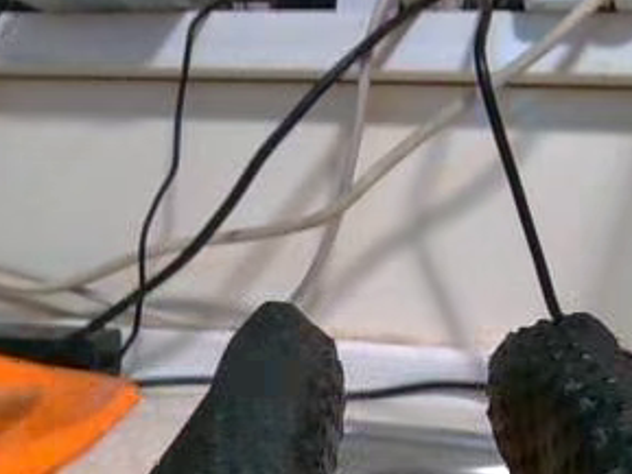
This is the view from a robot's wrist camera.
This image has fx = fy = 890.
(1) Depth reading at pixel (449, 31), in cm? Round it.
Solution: 51
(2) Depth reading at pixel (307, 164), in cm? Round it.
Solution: 57
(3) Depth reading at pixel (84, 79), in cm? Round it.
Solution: 61
